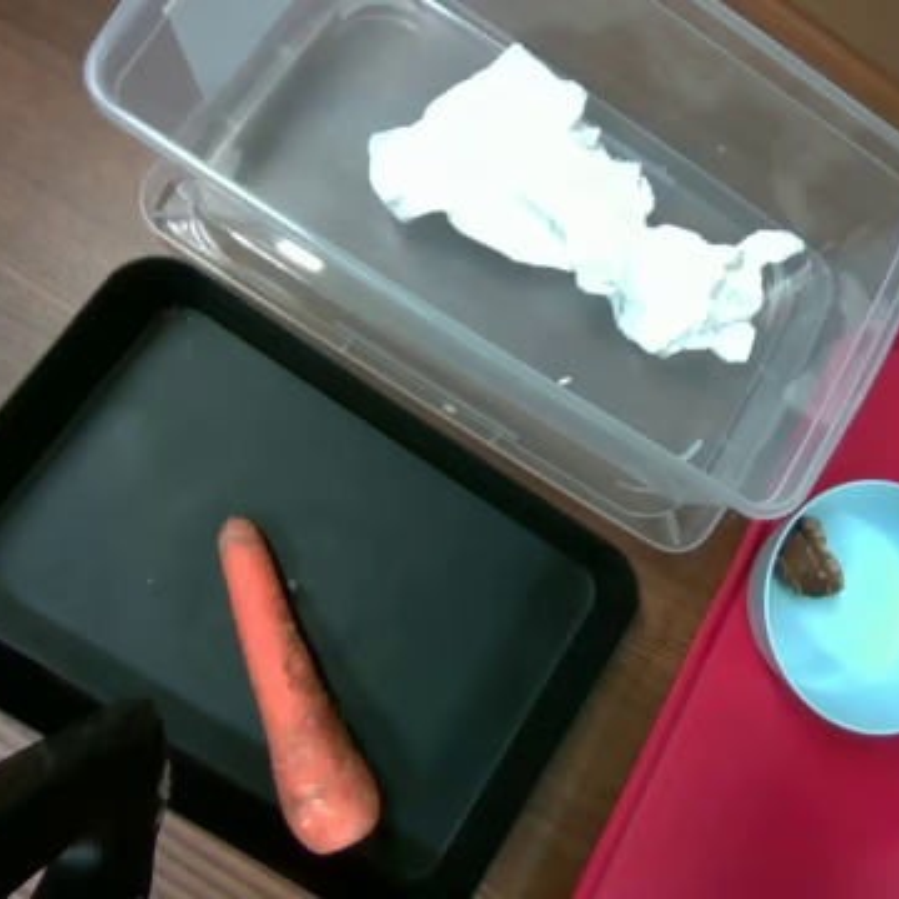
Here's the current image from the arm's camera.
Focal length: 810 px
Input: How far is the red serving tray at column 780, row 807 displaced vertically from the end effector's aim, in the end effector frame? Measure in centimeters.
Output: down 27.0 centimeters
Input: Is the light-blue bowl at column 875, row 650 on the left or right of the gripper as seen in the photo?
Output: right
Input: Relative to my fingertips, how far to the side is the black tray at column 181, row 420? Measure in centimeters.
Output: left 17.9 centimeters
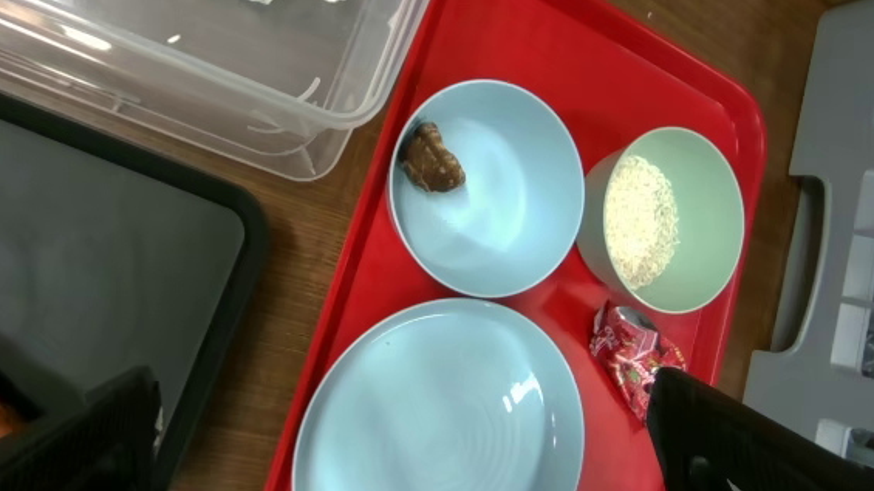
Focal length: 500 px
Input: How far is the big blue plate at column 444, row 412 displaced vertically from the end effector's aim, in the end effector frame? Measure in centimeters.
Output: down 17.5 centimeters
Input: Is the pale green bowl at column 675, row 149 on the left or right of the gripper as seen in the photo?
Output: right
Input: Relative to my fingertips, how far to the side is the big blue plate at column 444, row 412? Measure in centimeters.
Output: right 2.2 centimeters
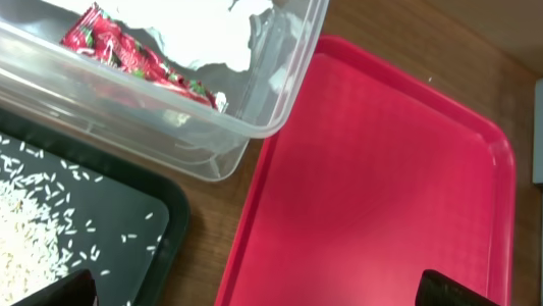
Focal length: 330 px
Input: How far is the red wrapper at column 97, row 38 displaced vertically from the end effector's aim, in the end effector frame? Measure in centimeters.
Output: up 5.2 centimeters
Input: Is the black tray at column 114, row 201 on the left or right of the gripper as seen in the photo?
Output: left
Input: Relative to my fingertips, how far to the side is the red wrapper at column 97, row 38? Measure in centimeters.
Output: left 12.4 centimeters
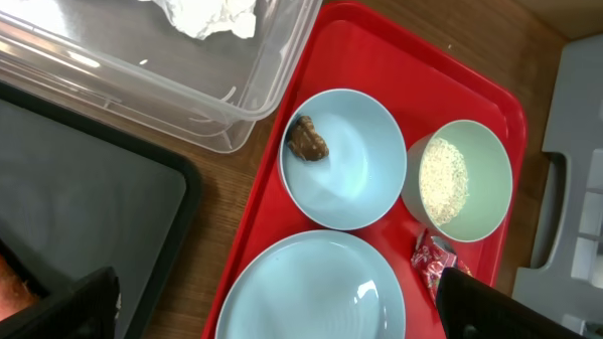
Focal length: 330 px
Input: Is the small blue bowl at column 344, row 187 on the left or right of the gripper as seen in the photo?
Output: right
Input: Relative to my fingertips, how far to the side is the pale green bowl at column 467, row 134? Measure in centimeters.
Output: right 19.5 centimeters
